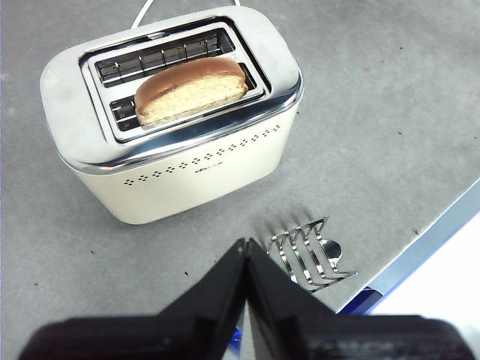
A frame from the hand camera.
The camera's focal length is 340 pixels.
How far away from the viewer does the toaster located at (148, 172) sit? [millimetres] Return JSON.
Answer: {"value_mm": 323}
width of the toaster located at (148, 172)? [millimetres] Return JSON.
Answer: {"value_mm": 241}
